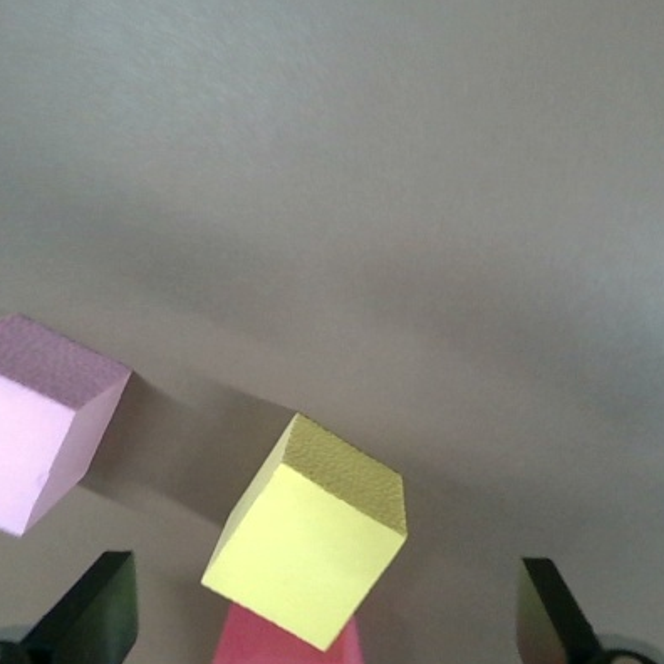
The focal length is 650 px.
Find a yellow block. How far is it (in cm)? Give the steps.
Pixel: (314, 532)
Edge pixels: (264, 614), (363, 454)
Apparent size = √((363 − 264)² + (614 − 454)²) = 188 px
Real size ≈ 8.1 cm
Distance from the camera = focal length × real size / apparent size = 650 × 8.1 / 188 = 28.0 cm
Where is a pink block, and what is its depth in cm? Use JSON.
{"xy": [12, 401], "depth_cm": 24.9}
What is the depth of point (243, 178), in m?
0.283
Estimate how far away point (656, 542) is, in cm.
32.1
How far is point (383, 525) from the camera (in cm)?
25.7
